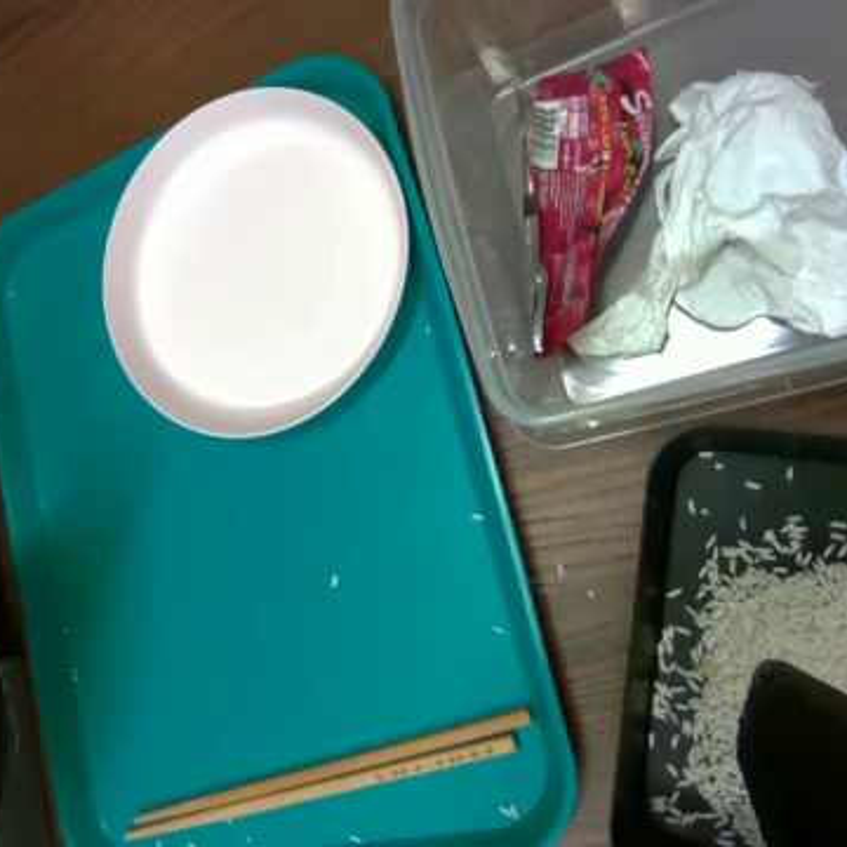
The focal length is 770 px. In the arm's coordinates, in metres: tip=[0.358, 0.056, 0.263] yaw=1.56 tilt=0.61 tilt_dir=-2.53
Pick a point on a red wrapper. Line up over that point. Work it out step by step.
Red wrapper: pixel (591, 116)
Where the gripper would land: (599, 529)
Gap right in the picture ≈ 0.001 m
Gap up in the picture ≈ 0.184 m
Picture right, in the arm's axes = (cos(yaw), sin(yaw)) = (cos(1.56), sin(1.56)) = (0.011, 1.000)
Picture up, in the arm's axes = (-sin(yaw), cos(yaw)) = (-1.000, 0.011)
Move = gap right * picture right + gap up * picture up = 0.001 * (0.011, 1.000) + 0.184 * (-1.000, 0.011) = (-0.184, 0.003) m
New position = tip + move = (0.358, 0.056) + (-0.184, 0.003) = (0.174, 0.059) m
Distance to move = sqrt((-0.184)^2 + 0.003^2) = 0.184 m
Lined up before the move (within 0.02 m)? 0.184 >= 0.02, so no
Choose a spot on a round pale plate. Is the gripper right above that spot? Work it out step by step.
Round pale plate: pixel (262, 234)
Where the gripper would land: (599, 529)
Gap right in the picture ≈ -0.177 m
Gap up in the picture ≈ 0.154 m
Picture right, in the arm's axes = (cos(yaw), sin(yaw)) = (cos(1.56), sin(1.56)) = (0.011, 1.000)
Picture up, in the arm's axes = (-sin(yaw), cos(yaw)) = (-1.000, 0.011)
Move = gap right * picture right + gap up * picture up = -0.177 * (0.011, 1.000) + 0.154 * (-1.000, 0.011) = (-0.156, -0.175) m
New position = tip + move = (0.358, 0.056) + (-0.156, -0.175) = (0.202, -0.119) m
Distance to move = sqrt((-0.156)^2 + (-0.175)^2) = 0.234 m
Lined up (within 0.02 m)? 0.234 >= 0.02, so no
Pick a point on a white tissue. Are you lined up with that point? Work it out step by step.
White tissue: pixel (768, 250)
Where the gripper would land: (599, 529)
Gap right in the picture ≈ 0.069 m
Gap up in the picture ≈ 0.113 m
Picture right, in the arm's axes = (cos(yaw), sin(yaw)) = (cos(1.56), sin(1.56)) = (0.011, 1.000)
Picture up, in the arm's axes = (-sin(yaw), cos(yaw)) = (-1.000, 0.011)
Move = gap right * picture right + gap up * picture up = 0.069 * (0.011, 1.000) + 0.113 * (-1.000, 0.011) = (-0.112, 0.070) m
New position = tip + move = (0.358, 0.056) + (-0.112, 0.070) = (0.246, 0.126) m
Distance to move = sqrt((-0.112)^2 + 0.070^2) = 0.132 m
Lined up (within 0.02 m)? 0.132 >= 0.02, so no
